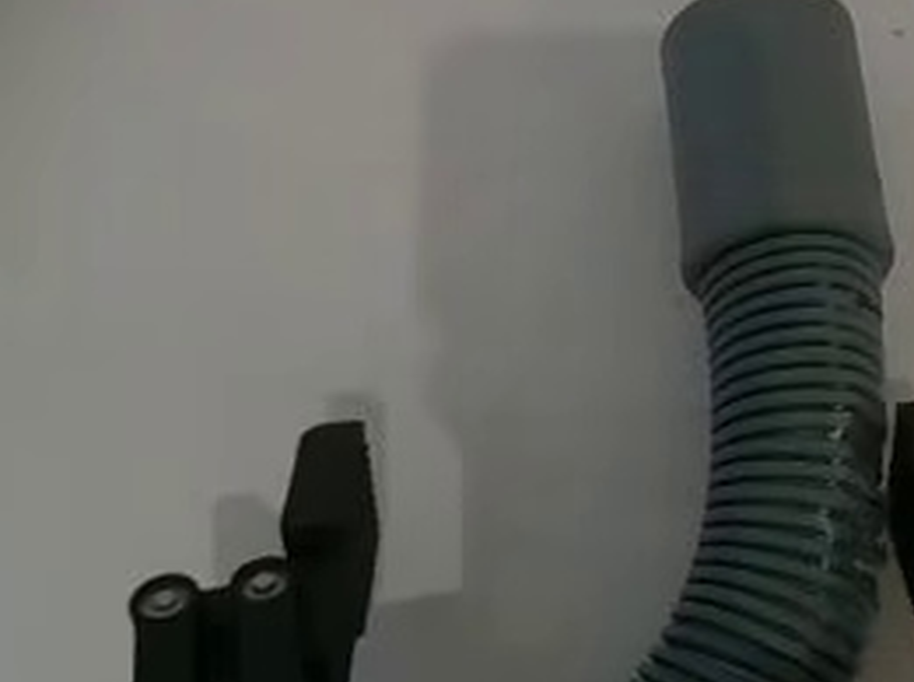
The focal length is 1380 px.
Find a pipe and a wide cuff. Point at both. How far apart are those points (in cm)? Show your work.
Pipe: pixel (786, 393), depth ≈ 16.8 cm
Wide cuff: pixel (775, 127), depth ≈ 17.8 cm
Difference across the image ≈ 3.3 cm
Depth difference = 17.8 − 16.8 = 1.0 cm
Distance = √(difference across the image² + depth difference²) = √(3.3² + 1.0²) = 3.4 cm
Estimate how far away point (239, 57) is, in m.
0.228
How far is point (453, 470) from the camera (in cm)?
19.6
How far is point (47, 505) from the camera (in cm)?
20.0
